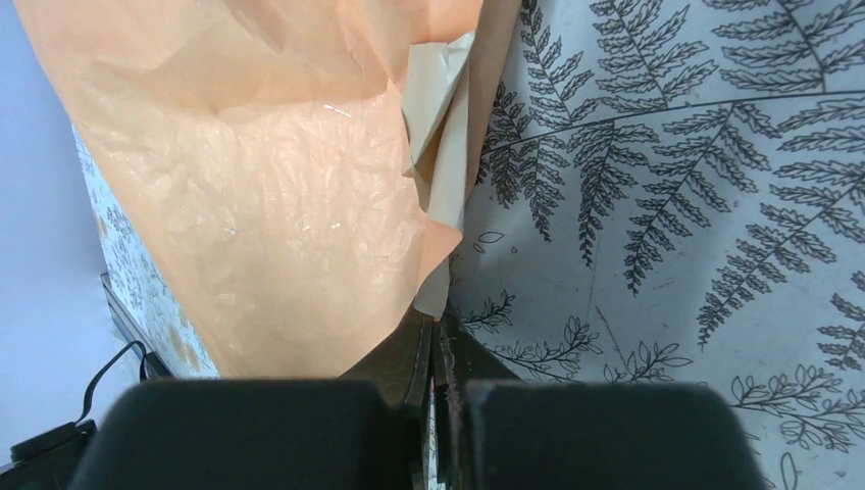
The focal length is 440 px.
1. How much does the wrist need to advance for the fingertips to be even with the peach-orange paper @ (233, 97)?
A. 24.9 inches
B. 6.0 inches
C. 12.3 inches
D. 3.0 inches
D
2. How far is the peach-orange paper laterally from where the fingertips are?
A. right by 3.1 inches
B. left by 3.1 inches
B
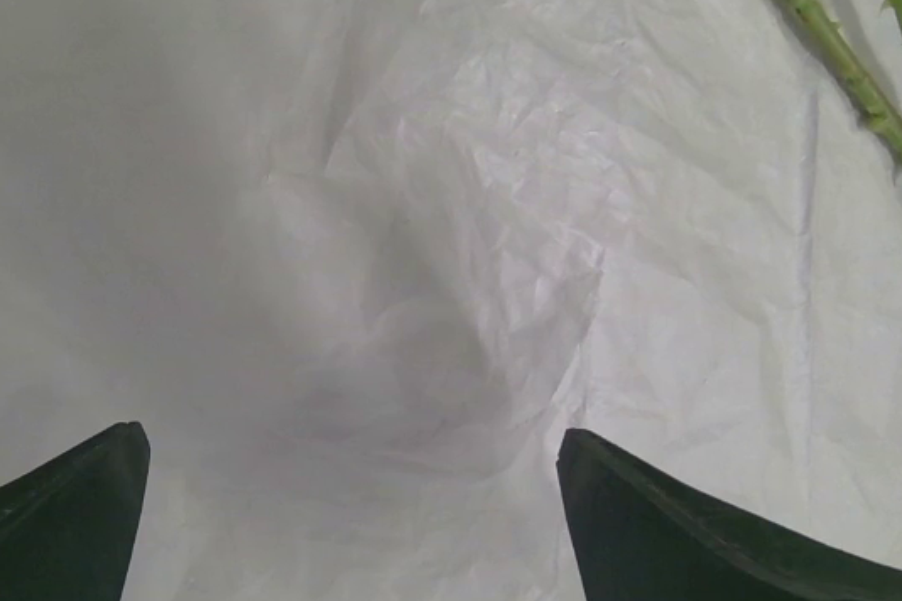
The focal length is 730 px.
3. How much does the wrist need to advance for the fingertips to be even with the paper @ (360, 205)?
A. 4.0 inches
B. 11.8 inches
C. 2.3 inches
D. 6.8 inches
C
